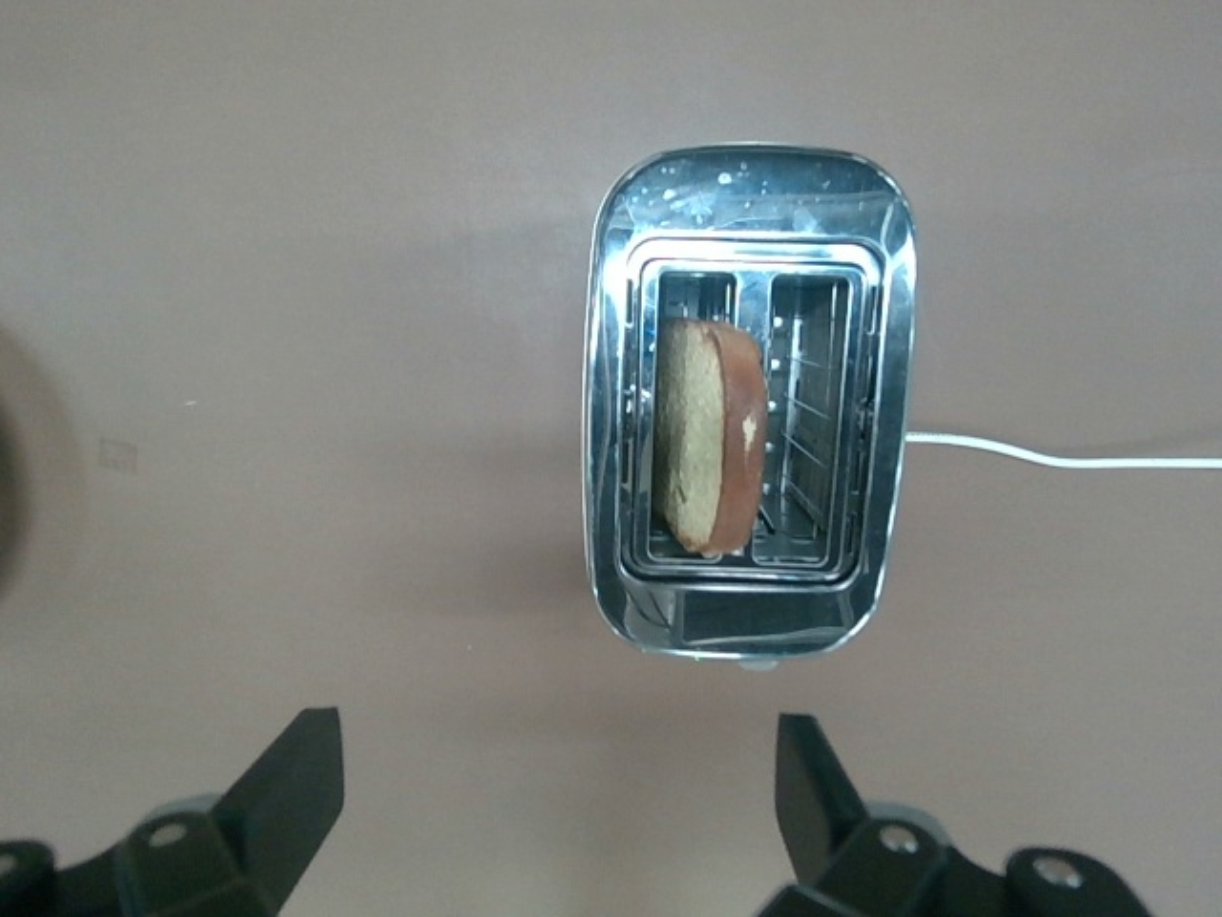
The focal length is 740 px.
From this photo, how wide is the toaster?
a) 4.4 cm
b) 8.2 cm
c) 15.3 cm
c

Determine the distance from the toaster seen at 783,243 to the bread seen at 711,392.
a) 7.8 cm
b) 14.7 cm
c) 2.2 cm
d) 4.2 cm
a

Figure out the length of the toaster.
a) 24.5 cm
b) 44.8 cm
a

Estimate depth: the toaster.
a) 4.7 cm
b) 9.0 cm
c) 33.3 cm
d) 17.3 cm
c

How far back from the lens is the bread?
a) 31.9 cm
b) 61.6 cm
a

